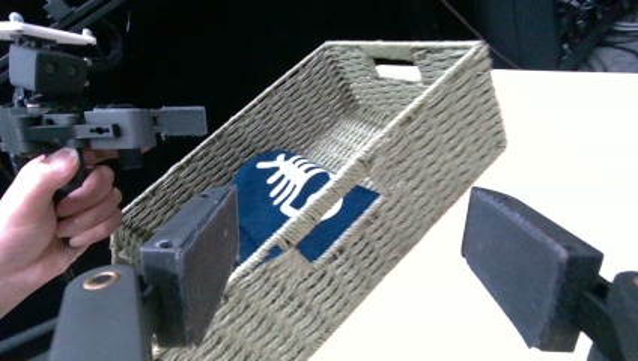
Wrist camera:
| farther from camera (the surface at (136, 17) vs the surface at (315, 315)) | surface at (136, 17) |
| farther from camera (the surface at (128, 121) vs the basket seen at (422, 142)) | basket seen at (422, 142) |
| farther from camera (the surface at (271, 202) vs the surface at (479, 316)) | surface at (271, 202) |
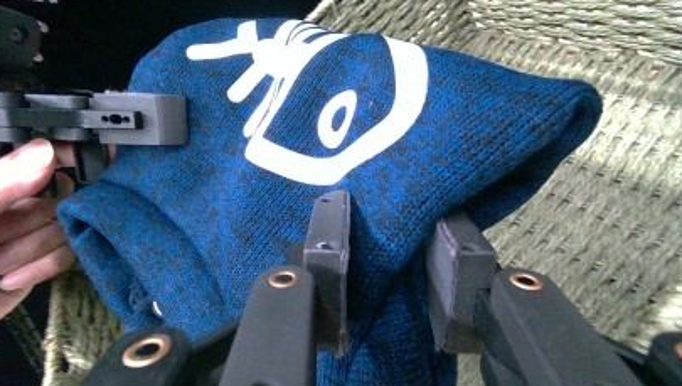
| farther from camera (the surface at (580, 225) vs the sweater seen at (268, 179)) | surface at (580, 225) |
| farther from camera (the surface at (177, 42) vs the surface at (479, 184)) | surface at (177, 42) |
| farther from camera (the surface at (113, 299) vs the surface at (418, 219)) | surface at (113, 299) |
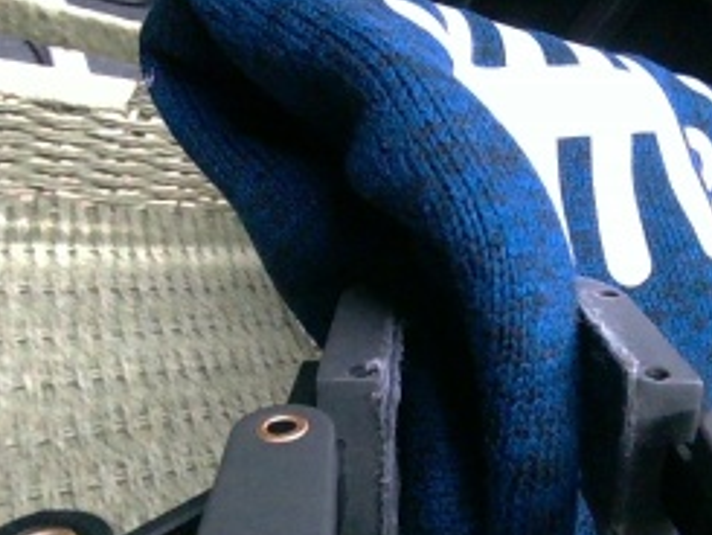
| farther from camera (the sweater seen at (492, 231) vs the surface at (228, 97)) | surface at (228, 97) |
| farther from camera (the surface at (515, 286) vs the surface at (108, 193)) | surface at (108, 193) |
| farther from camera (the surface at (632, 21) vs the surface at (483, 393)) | surface at (632, 21) |
